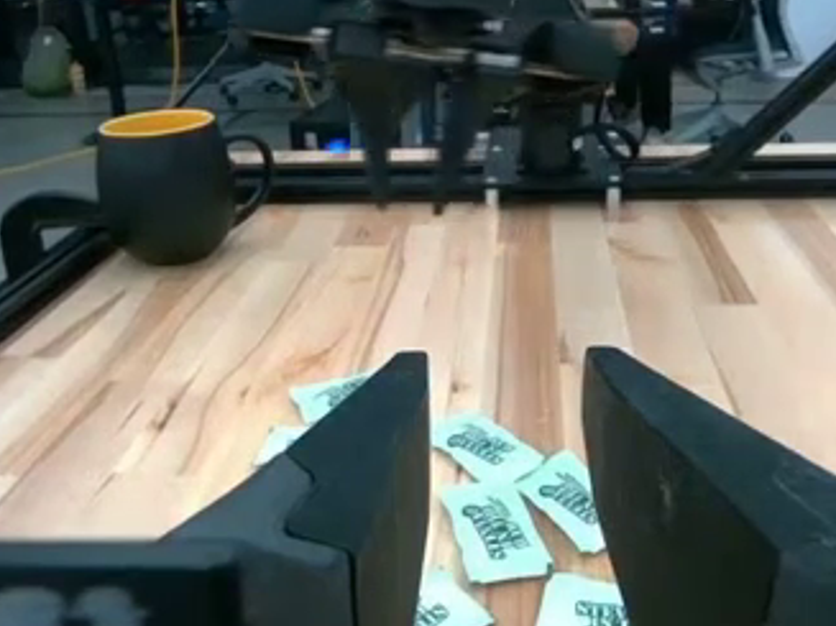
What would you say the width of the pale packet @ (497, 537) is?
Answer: 32 mm.
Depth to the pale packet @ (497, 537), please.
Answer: 344 mm.
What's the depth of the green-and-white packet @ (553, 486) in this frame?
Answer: 374 mm.
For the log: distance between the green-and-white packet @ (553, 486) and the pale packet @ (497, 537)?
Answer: 43 mm.
